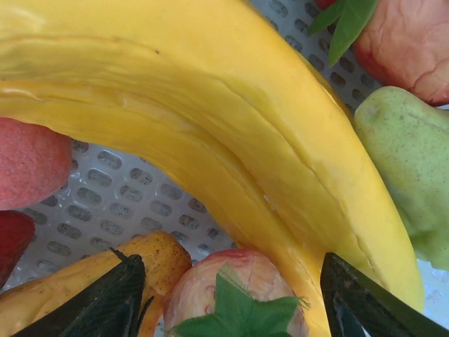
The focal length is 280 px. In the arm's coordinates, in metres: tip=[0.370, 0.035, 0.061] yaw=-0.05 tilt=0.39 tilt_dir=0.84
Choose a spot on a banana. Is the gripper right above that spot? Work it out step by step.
Banana: at (210, 140)
Where the gripper would land: (233, 269)
Gap right in the image ≈ -0.006 m
Gap up in the image ≈ 0.044 m
Image right, in the arm's axes = (cos(yaw), sin(yaw)) = (cos(-0.05), sin(-0.05)) = (0.999, -0.050)
Image up, in the arm's axes = (-sin(yaw), cos(yaw)) = (0.050, 0.999)
Move = gap right × image right + gap up × image up = -0.006 × (0.999, -0.050) + 0.044 × (0.050, 0.999) = (-0.004, 0.044) m
Target = tip + move = (0.370, 0.035) + (-0.004, 0.044) = (0.366, 0.079) m
Distance to move = √((-0.004)² + 0.044²) = 0.044 m
Lined up (within 0.02 m)? 0.044 ≥ 0.02, so no
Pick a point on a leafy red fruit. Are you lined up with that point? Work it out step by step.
Leafy red fruit: at (238, 284)
Where the gripper would land: (233, 269)
Gap right in the image ≈ -0.002 m
Gap up in the image ≈ 0.002 m
Image right, in the arm's axes = (cos(yaw), sin(yaw)) = (cos(-0.05), sin(-0.05)) = (0.999, -0.050)
Image up, in the arm's axes = (-sin(yaw), cos(yaw)) = (0.050, 0.999)
Move = gap right × image right + gap up × image up = -0.002 × (0.999, -0.050) + 0.002 × (0.050, 0.999) = (-0.002, 0.002) m
Target = tip + move = (0.370, 0.035) + (-0.002, 0.002) = (0.368, 0.037) m
Distance to move = √((-0.002)² + 0.002²) = 0.003 m
Lined up (within 0.02 m)? 0.003 < 0.02, so yes
